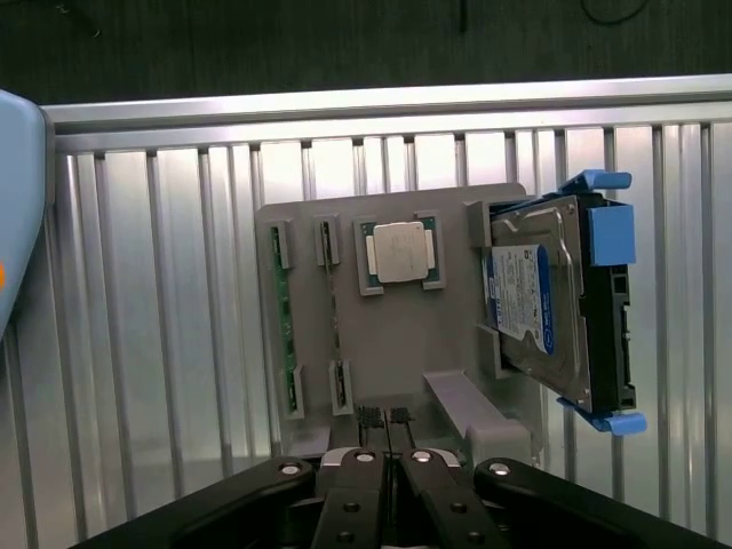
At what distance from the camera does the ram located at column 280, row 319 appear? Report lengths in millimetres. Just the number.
318
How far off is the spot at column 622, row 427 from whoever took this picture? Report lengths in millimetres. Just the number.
196
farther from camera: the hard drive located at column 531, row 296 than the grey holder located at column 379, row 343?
no
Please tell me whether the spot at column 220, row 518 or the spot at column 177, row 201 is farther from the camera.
spot at column 177, row 201
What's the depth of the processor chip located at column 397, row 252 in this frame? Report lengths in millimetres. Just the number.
333
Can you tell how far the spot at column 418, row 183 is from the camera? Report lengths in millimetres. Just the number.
353
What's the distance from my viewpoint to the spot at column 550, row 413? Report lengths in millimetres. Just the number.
367
